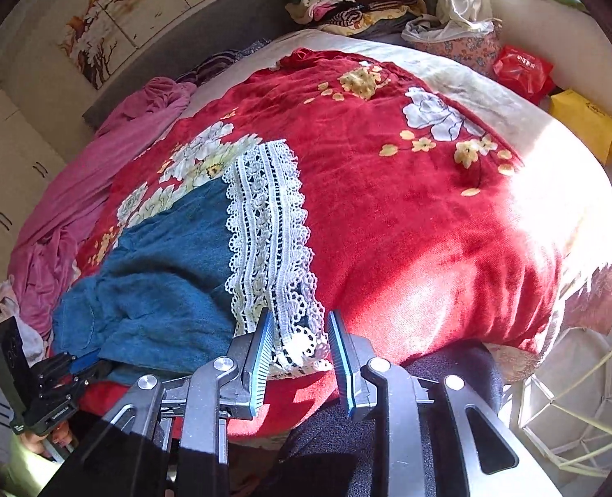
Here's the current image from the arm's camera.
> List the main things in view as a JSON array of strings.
["bed", "red floral blanket", "blue cloth with white lace trim", "pink fabric", "folded clothes", "red bag", "yellow bag", "wall picture", "gripper jaws", "second gripper"]
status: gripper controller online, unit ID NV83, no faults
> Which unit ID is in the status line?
Unit ID NV83
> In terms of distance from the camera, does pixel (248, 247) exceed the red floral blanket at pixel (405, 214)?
Yes.
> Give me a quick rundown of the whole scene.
A sunlit bed is seen from above a pair of gripper jaws, with a floral cover and a lace-trimmed denim-like cloth laid on it. More fabric is draped along the left side, and folded cloth and bags sit at the far end. Another dark gripper is at the left edge with part of a hand by it.
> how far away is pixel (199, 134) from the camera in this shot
18.4 inches.
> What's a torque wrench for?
It tightens a fastener to a specified torque.
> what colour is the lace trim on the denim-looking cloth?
The lace trim is white.
